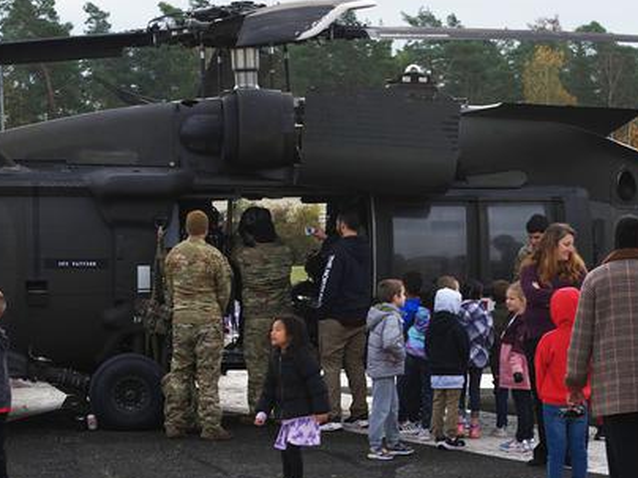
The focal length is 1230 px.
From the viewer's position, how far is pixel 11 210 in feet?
34.3

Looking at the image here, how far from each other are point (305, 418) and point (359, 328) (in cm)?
271

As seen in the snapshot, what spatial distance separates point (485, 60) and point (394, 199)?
69288 millimetres

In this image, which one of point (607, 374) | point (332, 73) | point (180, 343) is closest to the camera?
point (607, 374)

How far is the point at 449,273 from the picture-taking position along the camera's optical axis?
1108 cm

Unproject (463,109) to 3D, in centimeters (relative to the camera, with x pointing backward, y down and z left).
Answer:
(-1125, -117, -131)

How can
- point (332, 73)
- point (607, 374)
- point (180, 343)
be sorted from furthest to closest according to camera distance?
1. point (332, 73)
2. point (180, 343)
3. point (607, 374)

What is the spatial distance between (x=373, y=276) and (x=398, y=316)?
5.30 feet

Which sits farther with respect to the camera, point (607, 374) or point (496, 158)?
point (496, 158)

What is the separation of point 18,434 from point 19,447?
671 mm

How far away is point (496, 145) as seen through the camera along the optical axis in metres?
11.4

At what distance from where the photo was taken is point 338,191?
11.1 meters

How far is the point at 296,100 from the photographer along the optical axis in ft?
35.7

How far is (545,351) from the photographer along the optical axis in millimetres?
7768

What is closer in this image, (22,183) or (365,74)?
(22,183)

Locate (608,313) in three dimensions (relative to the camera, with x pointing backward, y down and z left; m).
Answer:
(-6.73, 0.41, -1.58)

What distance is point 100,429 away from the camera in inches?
414

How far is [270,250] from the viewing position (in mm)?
10489

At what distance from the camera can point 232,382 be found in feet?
46.6

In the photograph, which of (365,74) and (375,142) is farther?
(365,74)

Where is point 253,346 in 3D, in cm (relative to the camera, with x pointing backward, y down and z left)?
(-1042, 91, 55)

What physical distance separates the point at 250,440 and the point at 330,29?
340 centimetres

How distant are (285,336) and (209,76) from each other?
14.2 feet
